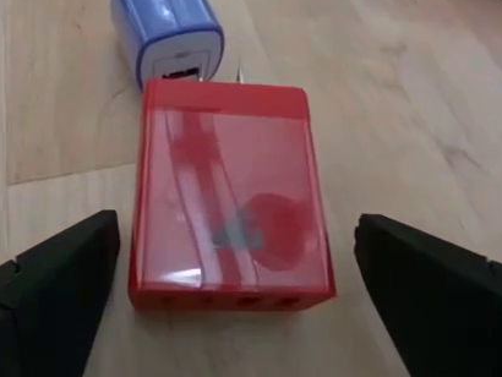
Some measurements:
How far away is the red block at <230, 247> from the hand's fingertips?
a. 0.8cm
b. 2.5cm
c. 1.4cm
b

